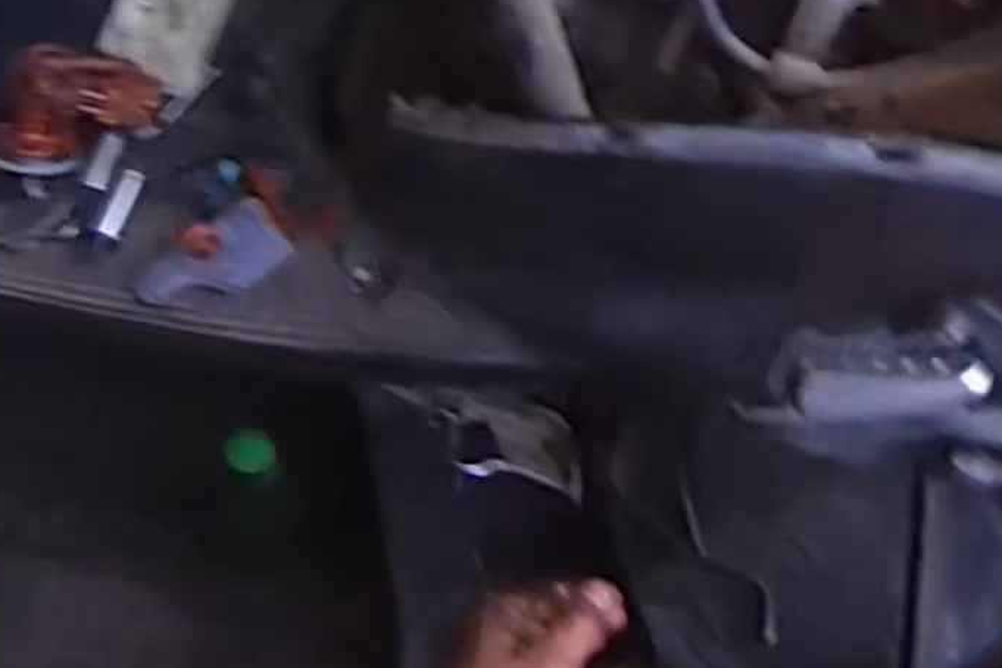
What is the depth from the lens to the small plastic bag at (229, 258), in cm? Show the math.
Opposite edges: (143, 302), (268, 211)
True span parallel to the image plane ≈ 8.9 cm
Apparent span = √((268 - 143)² + (302 - 211)²) = 155 px
Focal length ≈ 1140 px
Distance = focal length × true span / apparent span = 1140 × 8.9 / 155 = 65.5 cm
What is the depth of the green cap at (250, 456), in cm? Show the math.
Opposite edges: (222, 452), (277, 452)
True span parallel to the image plane ≈ 3.3 cm
Apparent span = 277 - 222 = 55 px
Distance = focal length × true span / apparent span = 1140 × 3.3 / 55 = 68.4 cm
